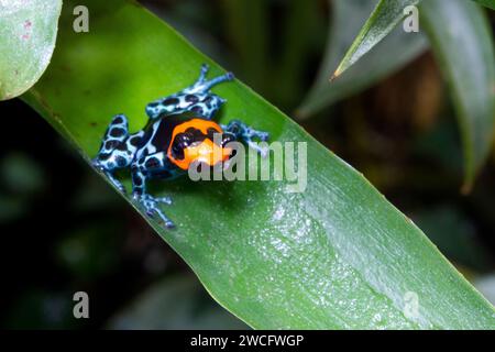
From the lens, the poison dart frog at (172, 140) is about 12.7 cm away.
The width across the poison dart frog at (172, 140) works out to 1.4 cm.
